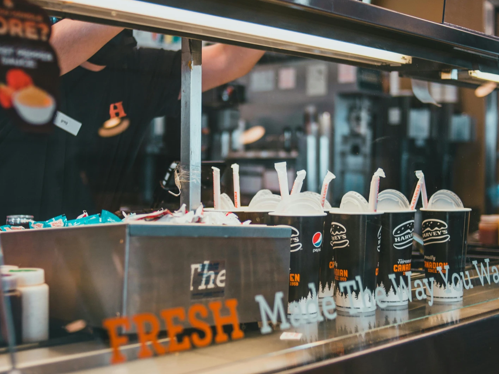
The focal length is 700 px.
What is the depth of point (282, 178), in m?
1.250
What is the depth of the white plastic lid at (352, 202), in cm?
130.8
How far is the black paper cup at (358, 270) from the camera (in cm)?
127.4
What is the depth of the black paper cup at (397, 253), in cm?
134.6
